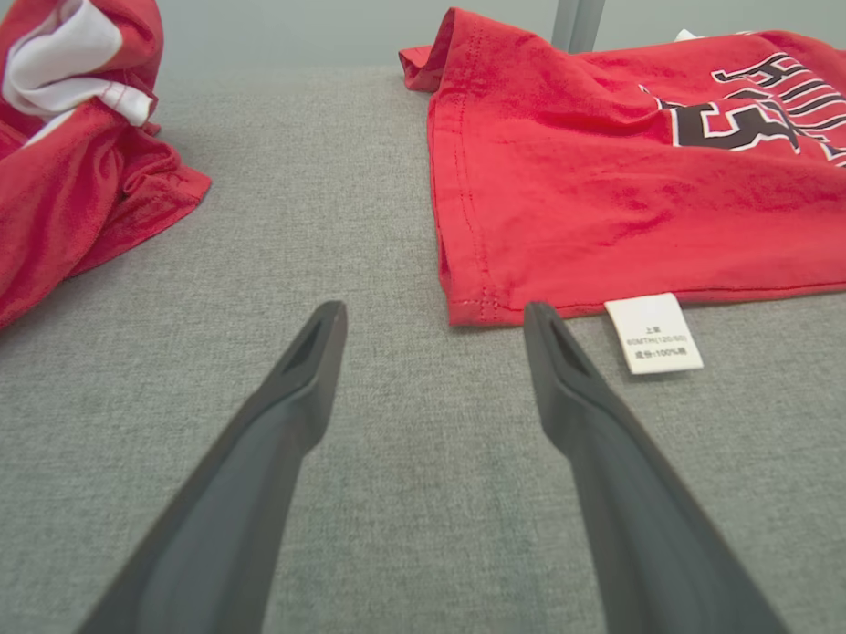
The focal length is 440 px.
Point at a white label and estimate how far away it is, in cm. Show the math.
Position in the image: (652, 334)
Edges: (640, 298), (668, 371)
Size in the image = sqrt((668 - 640)^2 + (371 - 298)^2) = 78 px
Physical size ≈ 2.9 cm
Distance from the camera = focal length * physical size / size in the image = 440 * 2.9 / 78 = 16.4 cm
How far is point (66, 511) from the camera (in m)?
0.125
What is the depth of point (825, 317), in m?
0.174
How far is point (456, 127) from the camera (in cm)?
25.7
